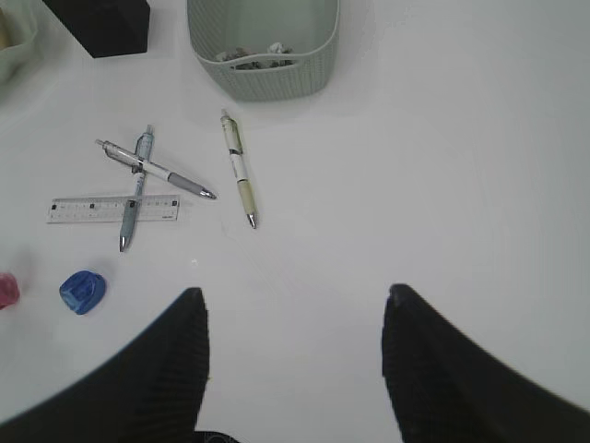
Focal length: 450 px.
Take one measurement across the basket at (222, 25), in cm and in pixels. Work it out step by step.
Real span ~ 14.4 cm
Opposite edges: (194, 50), (336, 50)
Span in pixels = 336 - 194 = 142 px
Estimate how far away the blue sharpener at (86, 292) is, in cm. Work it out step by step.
Real span ~ 3.9 cm
Opposite edges: (70, 276), (96, 303)
Span in pixels = sqrt((96 - 70)**2 + (303 - 276)**2) = 37 px
Distance = focal length * real span / span in pixels = 450 * 3.9 / 37 = 47.4 cm
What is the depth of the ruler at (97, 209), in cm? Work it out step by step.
Real span ~ 15.4 cm
Opposite edges: (48, 210), (178, 208)
Span in pixels = sqrt((178 - 48)**2 + (210 - 208)**2) = 130 px
Distance = focal length * real span / span in pixels = 450 * 15.4 / 130 = 53.3 cm
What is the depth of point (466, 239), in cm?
44.6
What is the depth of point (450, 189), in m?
0.464
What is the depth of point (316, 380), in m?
0.424
